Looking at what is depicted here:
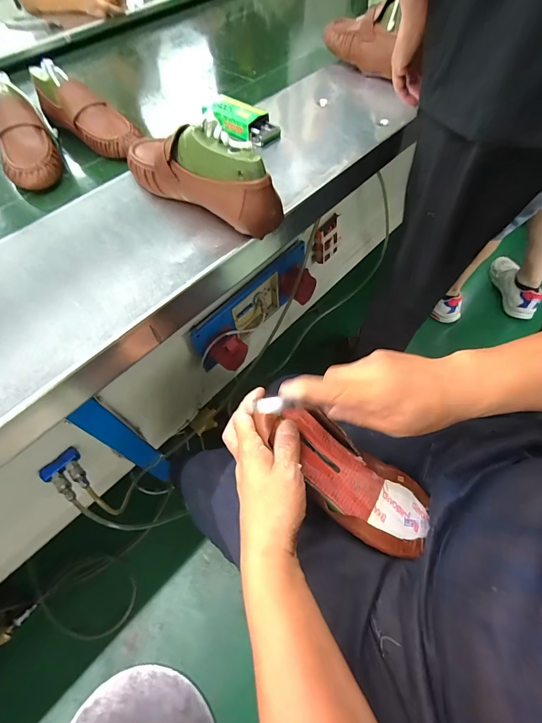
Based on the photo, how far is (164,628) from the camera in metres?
0.799

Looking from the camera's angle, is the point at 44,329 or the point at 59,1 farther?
the point at 59,1

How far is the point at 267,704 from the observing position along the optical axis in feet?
0.731

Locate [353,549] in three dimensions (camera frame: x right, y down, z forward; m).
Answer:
(0.091, 0.207, 0.367)

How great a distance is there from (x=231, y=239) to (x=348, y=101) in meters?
0.451

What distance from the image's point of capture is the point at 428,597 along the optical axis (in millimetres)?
306

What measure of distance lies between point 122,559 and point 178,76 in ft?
5.040

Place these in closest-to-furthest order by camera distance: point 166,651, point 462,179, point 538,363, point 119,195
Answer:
point 538,363 < point 462,179 < point 119,195 < point 166,651

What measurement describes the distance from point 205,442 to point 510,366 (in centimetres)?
85.4

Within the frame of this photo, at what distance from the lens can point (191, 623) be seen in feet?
2.633

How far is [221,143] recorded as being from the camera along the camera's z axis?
360 millimetres

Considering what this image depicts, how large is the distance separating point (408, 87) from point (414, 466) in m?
0.549

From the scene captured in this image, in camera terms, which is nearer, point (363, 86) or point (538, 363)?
point (538, 363)

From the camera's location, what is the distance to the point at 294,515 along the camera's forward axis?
279 mm

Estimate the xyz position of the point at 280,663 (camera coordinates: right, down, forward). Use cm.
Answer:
(0.6, 20.8, 22.9)

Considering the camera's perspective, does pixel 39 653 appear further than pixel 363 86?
Yes

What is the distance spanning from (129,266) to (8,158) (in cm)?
36.7

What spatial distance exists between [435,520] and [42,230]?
1.916ft

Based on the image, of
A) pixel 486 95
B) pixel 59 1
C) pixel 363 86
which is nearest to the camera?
pixel 486 95

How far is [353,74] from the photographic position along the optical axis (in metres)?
0.640

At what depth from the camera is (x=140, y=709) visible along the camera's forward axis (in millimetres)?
724

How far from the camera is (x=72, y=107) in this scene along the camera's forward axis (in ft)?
1.932

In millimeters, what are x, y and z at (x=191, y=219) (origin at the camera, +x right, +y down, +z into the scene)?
(-103, -185, 433)
